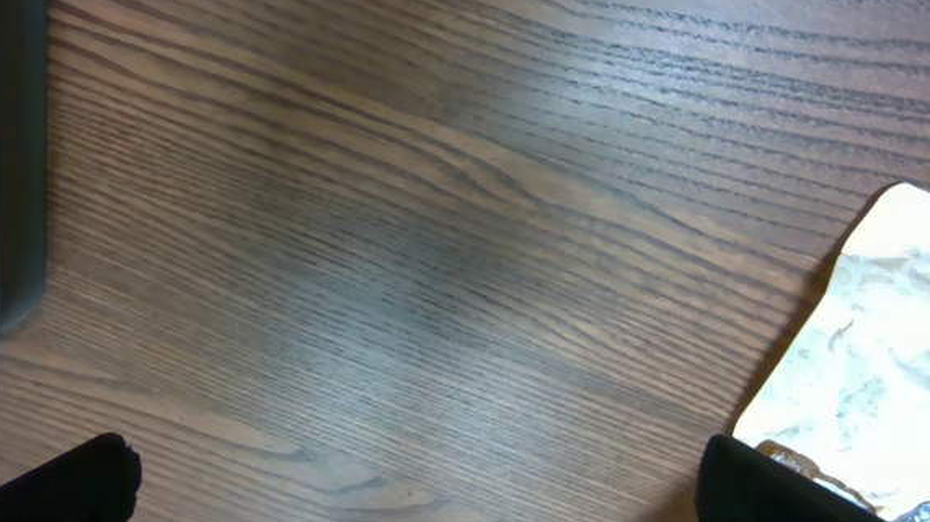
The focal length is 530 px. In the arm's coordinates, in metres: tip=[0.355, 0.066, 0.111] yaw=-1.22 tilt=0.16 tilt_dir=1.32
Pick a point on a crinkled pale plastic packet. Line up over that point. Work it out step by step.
Crinkled pale plastic packet: pixel (837, 413)
Going straight down, the gripper lands at: (447, 259)
Offset right in the picture ≈ 0.146 m
Offset up in the picture ≈ -0.048 m
Picture right, in the arm's axes = (cos(yaw), sin(yaw)) = (cos(-1.22), sin(-1.22)) = (0.344, -0.939)
Picture up, in the arm's axes = (-sin(yaw), cos(yaw)) = (0.939, 0.344)
Move = offset right · picture right + offset up · picture up = 0.146 · (0.344, -0.939) + (-0.048) · (0.939, 0.344) = (0.005, -0.154) m
Target = tip + move = (0.355, 0.066) + (0.005, -0.154) = (0.360, -0.088) m
Length of the move = √(0.005² + (-0.154)²) = 0.154 m
Lined up to begin with (within 0.02 m)? 0.154 ≥ 0.02, so no
